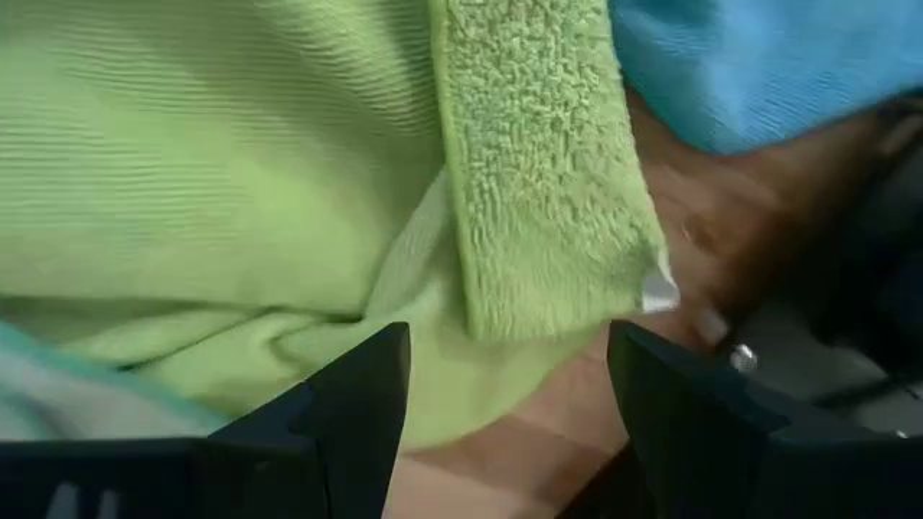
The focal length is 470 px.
After flipping this image so left swaps with right, is the blue towel located at (747, 69) on the right or left?
left
If you stood in front of the camera facing into its lens, which hand would be on the side of the yellow-green towel located at (306, 170): right or left?
right
